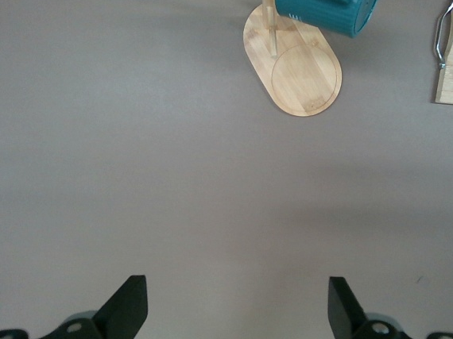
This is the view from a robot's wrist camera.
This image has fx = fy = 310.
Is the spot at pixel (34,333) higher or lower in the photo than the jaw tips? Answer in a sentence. In the photo, the spot at pixel (34,333) appears lower than the jaw tips.
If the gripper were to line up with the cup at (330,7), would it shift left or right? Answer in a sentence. For alignment with the cup at (330,7), the direction of travel is right.
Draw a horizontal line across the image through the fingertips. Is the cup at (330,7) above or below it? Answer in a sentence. The cup at (330,7) appears above the fingertips in the image.
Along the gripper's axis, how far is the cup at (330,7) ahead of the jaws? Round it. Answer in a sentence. Measured along the approach axis, the fingertips are short of the cup at (330,7) by 7 in.
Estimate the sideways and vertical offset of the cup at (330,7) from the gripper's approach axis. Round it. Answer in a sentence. To line the gripper up with the cup at (330,7) in its own frame, it should move 3 in right and 9 in up.
